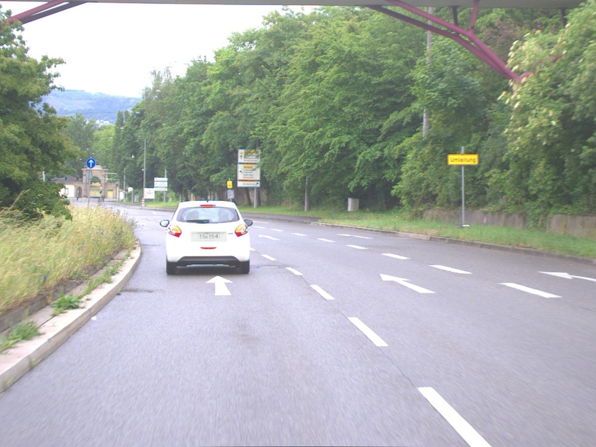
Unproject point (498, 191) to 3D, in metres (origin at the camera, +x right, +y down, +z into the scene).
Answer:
(7.30, -1.15, 46.42)

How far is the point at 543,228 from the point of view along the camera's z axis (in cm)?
3895

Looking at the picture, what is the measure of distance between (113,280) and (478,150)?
28960 millimetres

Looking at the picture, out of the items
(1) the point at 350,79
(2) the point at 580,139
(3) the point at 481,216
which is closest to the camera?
(2) the point at 580,139

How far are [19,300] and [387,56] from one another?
60.6 metres

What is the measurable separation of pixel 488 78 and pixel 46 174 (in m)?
32.1

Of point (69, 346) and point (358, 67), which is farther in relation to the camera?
point (358, 67)

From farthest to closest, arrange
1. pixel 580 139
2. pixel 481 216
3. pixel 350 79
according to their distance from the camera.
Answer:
pixel 350 79, pixel 481 216, pixel 580 139

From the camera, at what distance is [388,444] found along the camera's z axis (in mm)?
8013

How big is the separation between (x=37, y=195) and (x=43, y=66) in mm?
2374

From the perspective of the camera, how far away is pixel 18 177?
72.6 feet

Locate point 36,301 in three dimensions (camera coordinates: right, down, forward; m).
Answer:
(-3.06, 0.90, 14.93)

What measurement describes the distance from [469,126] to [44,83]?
94.0 feet

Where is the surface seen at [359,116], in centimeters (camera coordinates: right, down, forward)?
(338, -591, 7064)

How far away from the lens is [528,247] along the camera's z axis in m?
33.5

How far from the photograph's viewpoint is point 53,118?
76.5 feet

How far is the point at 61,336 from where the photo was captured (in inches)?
511

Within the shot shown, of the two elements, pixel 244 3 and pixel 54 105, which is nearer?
pixel 54 105

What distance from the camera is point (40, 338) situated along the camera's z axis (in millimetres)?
12373

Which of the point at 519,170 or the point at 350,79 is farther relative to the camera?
the point at 350,79

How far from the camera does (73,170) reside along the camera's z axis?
954 inches

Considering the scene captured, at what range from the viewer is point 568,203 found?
3774cm

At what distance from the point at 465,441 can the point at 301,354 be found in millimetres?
4775
